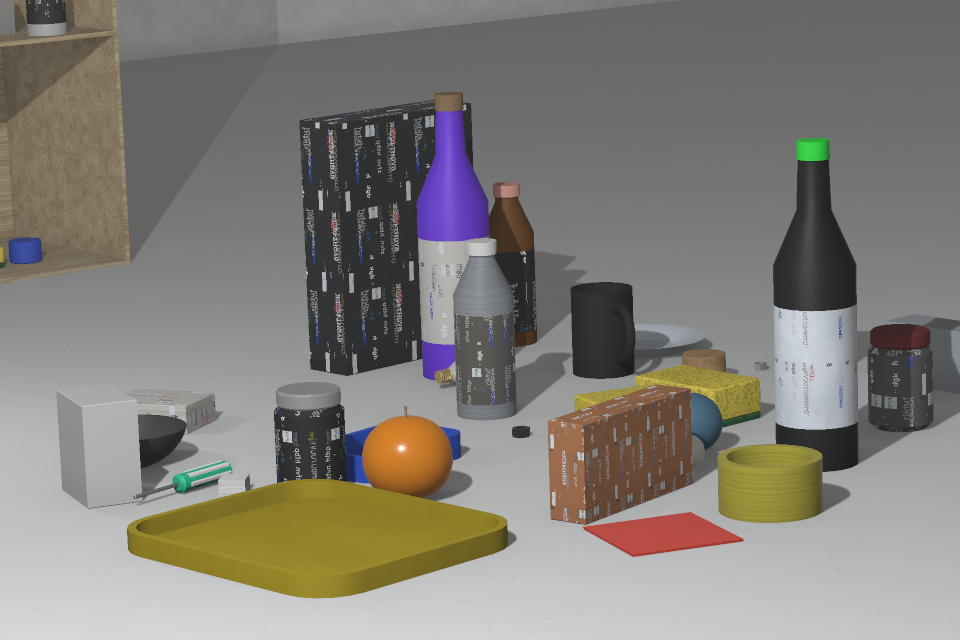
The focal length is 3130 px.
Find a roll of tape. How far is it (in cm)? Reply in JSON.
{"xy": [770, 483], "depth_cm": 268.7}
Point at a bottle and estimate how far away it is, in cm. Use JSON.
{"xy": [515, 257], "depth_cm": 345.8}
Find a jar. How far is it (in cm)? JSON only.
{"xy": [900, 378], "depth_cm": 299.4}
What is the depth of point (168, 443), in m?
2.952
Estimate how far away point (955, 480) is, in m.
2.818
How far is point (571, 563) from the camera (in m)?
2.588
